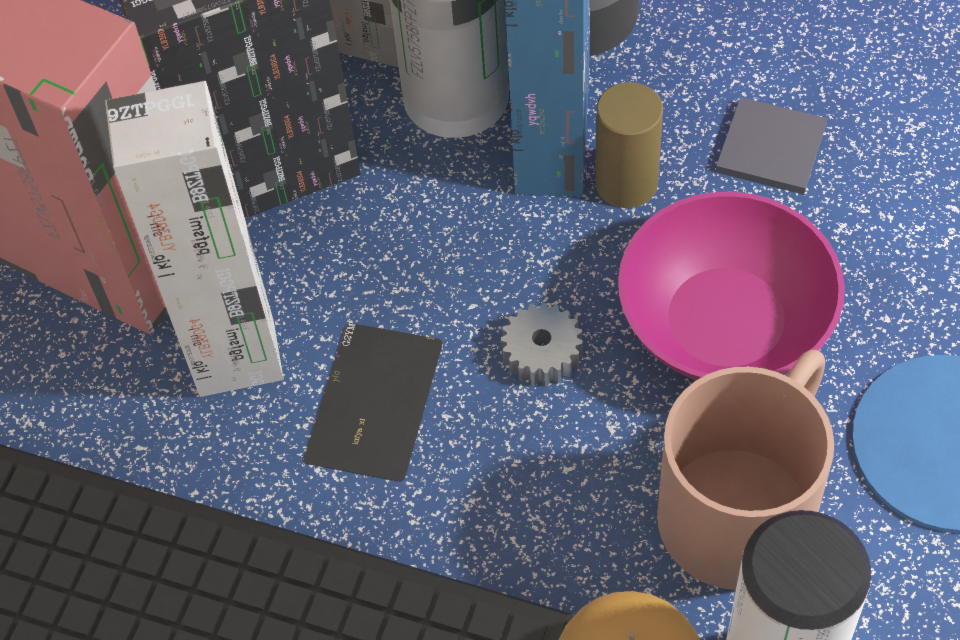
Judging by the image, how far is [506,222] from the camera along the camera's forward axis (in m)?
0.994

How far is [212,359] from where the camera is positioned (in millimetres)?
916

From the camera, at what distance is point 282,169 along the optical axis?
0.981m

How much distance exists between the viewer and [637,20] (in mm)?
1064

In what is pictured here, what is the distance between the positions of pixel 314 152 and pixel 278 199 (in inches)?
1.52

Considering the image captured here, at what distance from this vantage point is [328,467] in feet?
3.018

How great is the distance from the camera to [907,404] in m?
0.919

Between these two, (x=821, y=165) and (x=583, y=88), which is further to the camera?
(x=821, y=165)

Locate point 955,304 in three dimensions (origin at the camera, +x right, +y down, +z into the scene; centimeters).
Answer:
(25.3, -0.8, 95.3)

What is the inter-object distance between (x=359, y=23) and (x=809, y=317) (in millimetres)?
309

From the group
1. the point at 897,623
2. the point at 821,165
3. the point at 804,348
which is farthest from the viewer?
the point at 821,165

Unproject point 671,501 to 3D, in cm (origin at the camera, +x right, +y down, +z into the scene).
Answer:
(9.0, 8.5, 84.1)

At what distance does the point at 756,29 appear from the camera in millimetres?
1057

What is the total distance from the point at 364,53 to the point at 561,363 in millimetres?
244

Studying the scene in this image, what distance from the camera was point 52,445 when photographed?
93.5 centimetres

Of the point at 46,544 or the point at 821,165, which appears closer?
the point at 46,544

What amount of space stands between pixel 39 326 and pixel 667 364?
1.120 feet
